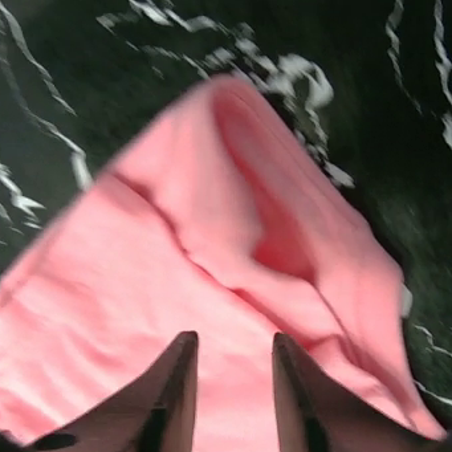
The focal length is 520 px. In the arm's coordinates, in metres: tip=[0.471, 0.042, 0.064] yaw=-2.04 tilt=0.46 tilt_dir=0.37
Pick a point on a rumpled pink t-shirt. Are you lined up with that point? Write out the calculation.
Rumpled pink t-shirt: pixel (208, 245)
Spot straight below the gripper: (275, 273)
Gap right in the picture ≈ -0.024 m
Gap up in the picture ≈ 0.007 m
Picture right, in the arm's axes = (cos(yaw), sin(yaw)) = (cos(-2.04), sin(-2.04)) = (-0.452, -0.892)
Picture up, in the arm's axes = (-sin(yaw), cos(yaw)) = (0.892, -0.452)
Move = gap right × picture right + gap up × picture up = -0.024 × (-0.452, -0.892) + 0.007 × (0.892, -0.452) = (0.017, 0.018) m
New position = tip + move = (0.471, 0.042) + (0.017, 0.018) = (0.488, 0.060) m
Length of the move = √(0.017² + 0.018²) = 0.025 m
Lined up (within 0.02 m)? 0.025 ≥ 0.02, so no
